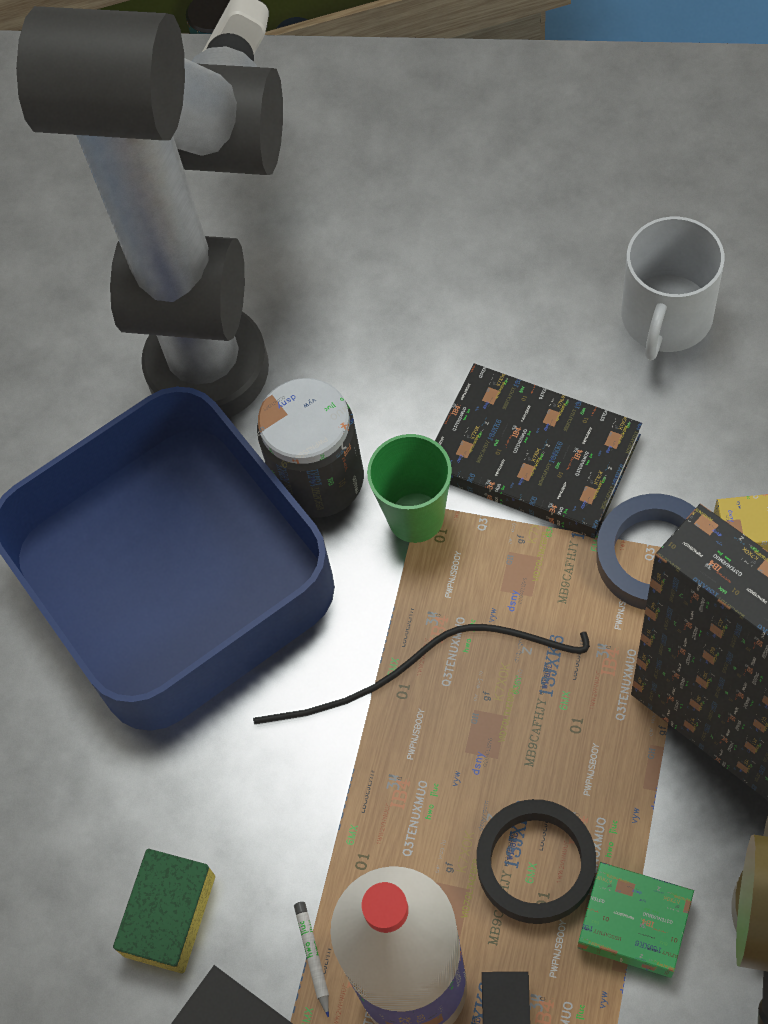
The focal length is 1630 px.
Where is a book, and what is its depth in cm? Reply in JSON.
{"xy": [536, 449], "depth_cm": 152.7}
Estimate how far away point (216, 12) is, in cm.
254.5
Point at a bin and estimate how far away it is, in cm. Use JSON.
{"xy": [165, 556], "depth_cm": 153.3}
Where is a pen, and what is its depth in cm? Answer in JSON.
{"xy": [312, 955], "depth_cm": 135.4}
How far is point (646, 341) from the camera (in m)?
1.58
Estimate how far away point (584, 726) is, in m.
1.43
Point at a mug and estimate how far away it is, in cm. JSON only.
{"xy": [671, 270], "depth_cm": 161.6}
